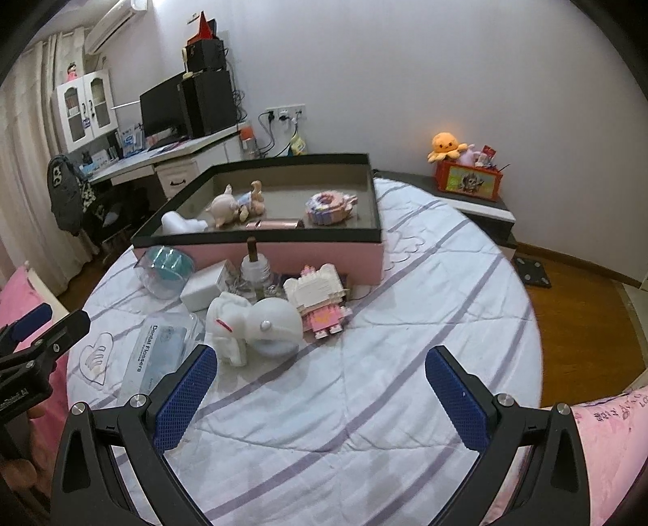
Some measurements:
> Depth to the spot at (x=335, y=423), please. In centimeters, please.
Approximately 13.8 cm.
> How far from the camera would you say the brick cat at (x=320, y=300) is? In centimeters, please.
Approximately 18.4 cm.
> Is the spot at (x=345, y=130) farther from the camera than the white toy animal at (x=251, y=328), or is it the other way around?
The spot at (x=345, y=130).
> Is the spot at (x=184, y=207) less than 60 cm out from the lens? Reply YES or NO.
YES.
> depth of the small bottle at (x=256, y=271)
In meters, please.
Approximately 0.183 m.
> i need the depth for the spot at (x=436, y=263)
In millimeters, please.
Approximately 237 mm.
